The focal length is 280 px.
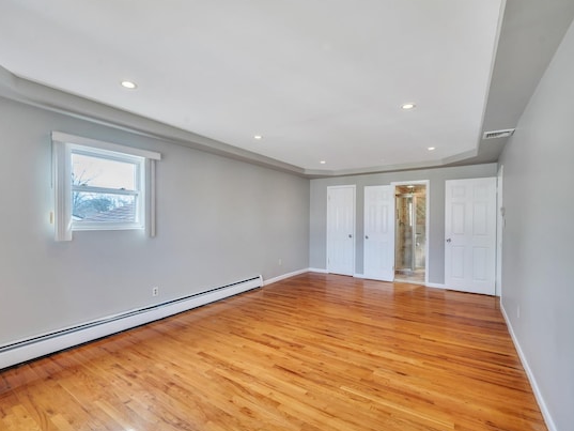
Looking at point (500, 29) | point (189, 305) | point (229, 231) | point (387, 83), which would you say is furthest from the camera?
point (229, 231)

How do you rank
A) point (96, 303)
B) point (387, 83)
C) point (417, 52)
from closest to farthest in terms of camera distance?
point (417, 52), point (387, 83), point (96, 303)

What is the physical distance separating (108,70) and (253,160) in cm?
290

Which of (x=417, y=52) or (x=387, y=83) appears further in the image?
(x=387, y=83)

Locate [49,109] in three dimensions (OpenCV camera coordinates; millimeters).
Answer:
(-2295, -1019, 2675)

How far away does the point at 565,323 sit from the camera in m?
1.51

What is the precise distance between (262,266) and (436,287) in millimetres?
3422

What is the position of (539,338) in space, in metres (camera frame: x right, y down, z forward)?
(1.85, 0.90, 2.04)

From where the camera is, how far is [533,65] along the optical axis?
6.03 ft

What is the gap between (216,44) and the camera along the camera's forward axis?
186cm

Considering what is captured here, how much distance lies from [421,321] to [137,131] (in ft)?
14.1

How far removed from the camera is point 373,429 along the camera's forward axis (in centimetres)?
173

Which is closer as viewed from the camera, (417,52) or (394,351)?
(417,52)

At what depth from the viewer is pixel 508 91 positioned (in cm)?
219

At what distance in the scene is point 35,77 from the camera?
2.31 meters

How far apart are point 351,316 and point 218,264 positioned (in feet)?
7.29

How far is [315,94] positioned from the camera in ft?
8.52

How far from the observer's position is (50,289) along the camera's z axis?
2686 millimetres

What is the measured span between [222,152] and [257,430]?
142 inches

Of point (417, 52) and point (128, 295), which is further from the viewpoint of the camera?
point (128, 295)

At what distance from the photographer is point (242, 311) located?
3.98 meters

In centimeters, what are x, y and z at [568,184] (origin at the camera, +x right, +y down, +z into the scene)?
(150, -16, 150)

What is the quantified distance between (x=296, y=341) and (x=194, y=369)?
3.60 feet
